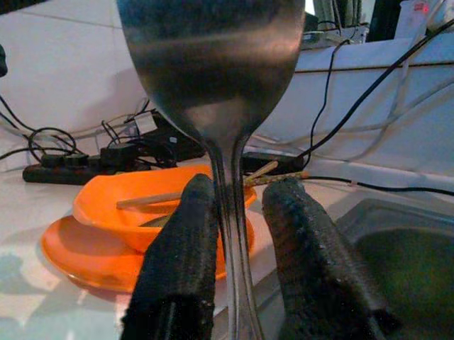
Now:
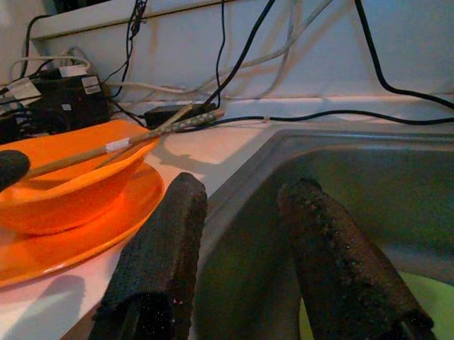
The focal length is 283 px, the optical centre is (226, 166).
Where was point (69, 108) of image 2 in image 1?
[174, 141]
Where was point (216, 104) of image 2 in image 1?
[305, 160]
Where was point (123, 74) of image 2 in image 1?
hidden
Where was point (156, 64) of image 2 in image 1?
hidden
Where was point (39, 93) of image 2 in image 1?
[155, 126]
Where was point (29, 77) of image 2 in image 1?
[151, 111]
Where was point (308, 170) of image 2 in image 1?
[394, 247]
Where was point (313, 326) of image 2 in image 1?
on the gripper
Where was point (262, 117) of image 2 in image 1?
[350, 181]
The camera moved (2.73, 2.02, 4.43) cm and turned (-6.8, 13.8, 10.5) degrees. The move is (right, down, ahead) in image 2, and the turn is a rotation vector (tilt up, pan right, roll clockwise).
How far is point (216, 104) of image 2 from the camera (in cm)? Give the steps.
In image 1: (305, 160)
Lens distortion: small
Without the rotation = (305, 160) rotated by (6.8, -13.8, -10.5) degrees = (230, 119)
Parallax in y = 119 − 104 = 15 px
Pixels from centre = 119 − 166 = -47 px
Depth = (focal length × move down − pixels from centre × move ahead) ÷ parallax = (283 × 2.02 − (-47) × 4.43) ÷ 15 = (571.66 − (-208.21)) ÷ 15 = 779.87 ÷ 15 = 52.0 cm
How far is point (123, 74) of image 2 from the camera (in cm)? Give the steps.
In image 1: hidden, so can't triangulate
Estimated depth ≈ 62.0 cm
